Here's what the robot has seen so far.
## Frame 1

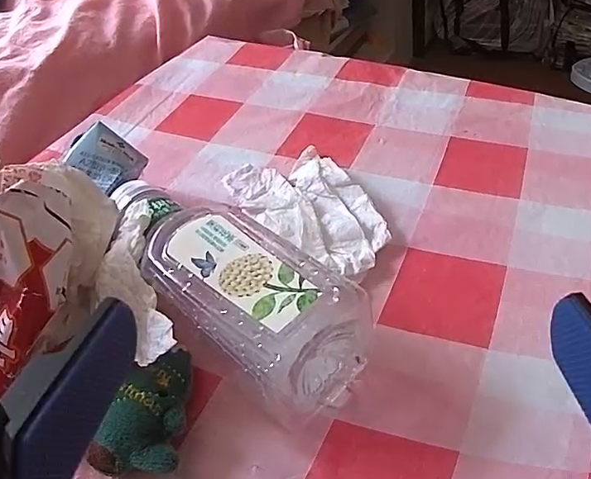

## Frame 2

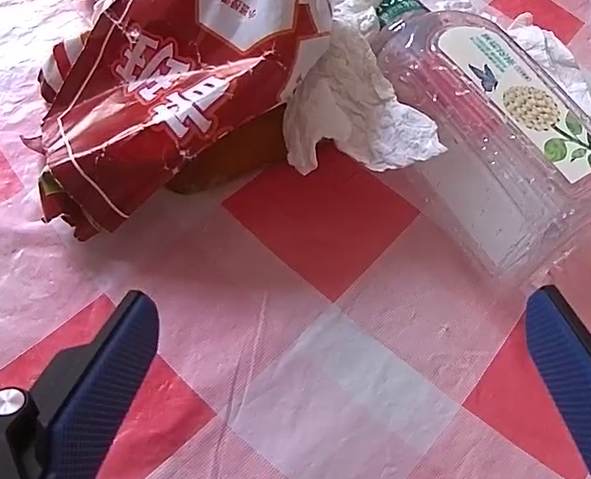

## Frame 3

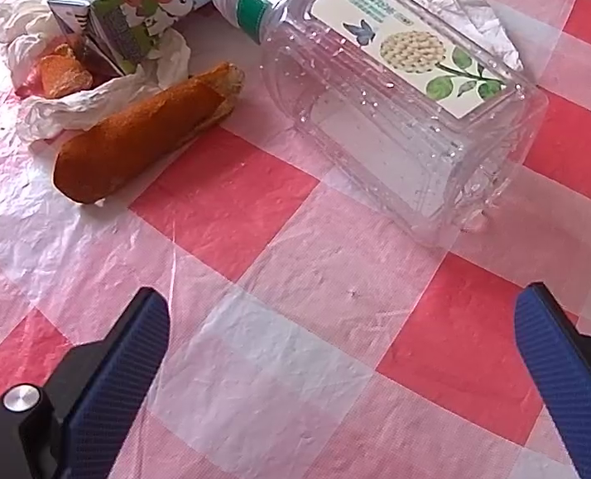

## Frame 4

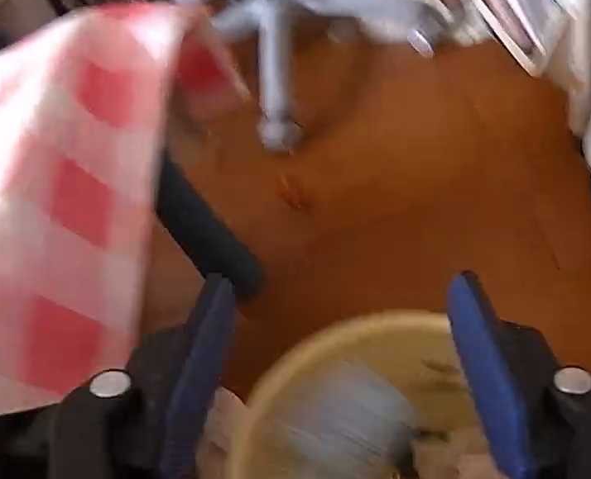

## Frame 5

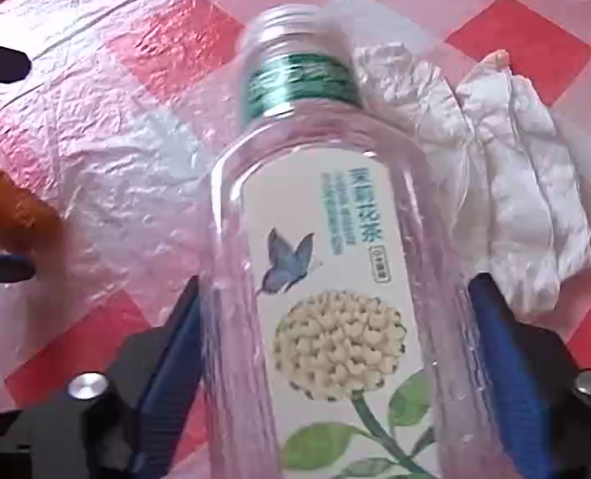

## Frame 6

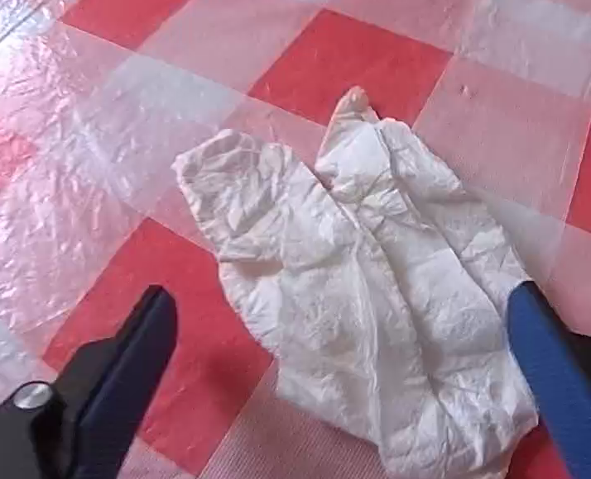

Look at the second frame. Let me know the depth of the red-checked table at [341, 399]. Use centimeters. 15.9cm.
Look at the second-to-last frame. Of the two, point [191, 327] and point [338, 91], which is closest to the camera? Point [191, 327].
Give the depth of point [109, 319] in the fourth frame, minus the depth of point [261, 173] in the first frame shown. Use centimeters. -4.8cm.
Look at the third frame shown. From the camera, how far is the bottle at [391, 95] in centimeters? 15.0cm.
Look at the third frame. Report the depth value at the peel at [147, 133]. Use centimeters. 19.5cm.
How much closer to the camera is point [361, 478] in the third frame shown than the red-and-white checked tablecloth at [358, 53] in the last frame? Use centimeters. 3.0cm.
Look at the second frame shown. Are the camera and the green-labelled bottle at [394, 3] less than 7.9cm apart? No.
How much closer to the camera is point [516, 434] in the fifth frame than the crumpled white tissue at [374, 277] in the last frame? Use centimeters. 4.9cm.
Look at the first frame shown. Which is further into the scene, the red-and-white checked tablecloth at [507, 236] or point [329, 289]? The red-and-white checked tablecloth at [507, 236].
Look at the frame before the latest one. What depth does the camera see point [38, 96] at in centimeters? 20.4cm.
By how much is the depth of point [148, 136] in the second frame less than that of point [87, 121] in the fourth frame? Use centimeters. 17.2cm.
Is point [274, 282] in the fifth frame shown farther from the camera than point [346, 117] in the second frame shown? No.
